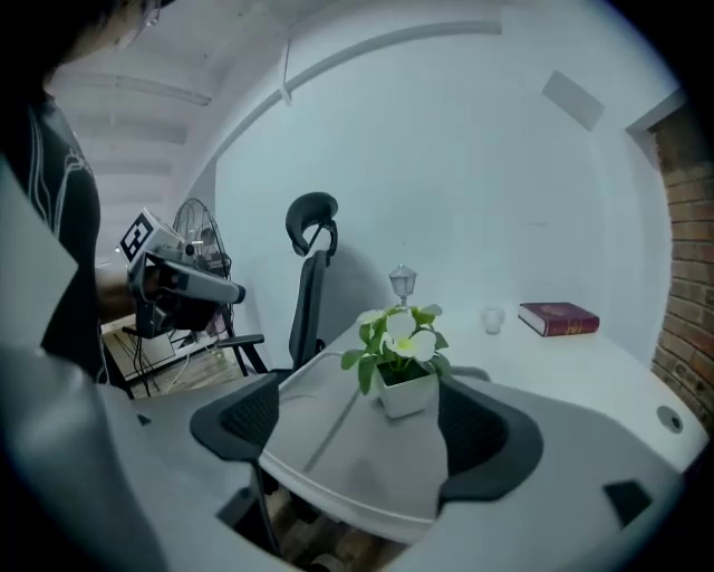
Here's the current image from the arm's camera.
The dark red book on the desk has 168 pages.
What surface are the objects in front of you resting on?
They are on a white desk against a pale wall.
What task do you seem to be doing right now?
Reaching for or placing the potted plant
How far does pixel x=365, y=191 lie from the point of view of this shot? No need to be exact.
600 millimeters
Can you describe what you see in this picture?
Between the gripper's dark jaws is a white desk with a potted plant with pale flowers, a small lamp-shaped ornament, a small whitish cup-like object and a dark red book, with a black office chair behind and a person holding a device at the left.
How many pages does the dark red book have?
168 pages
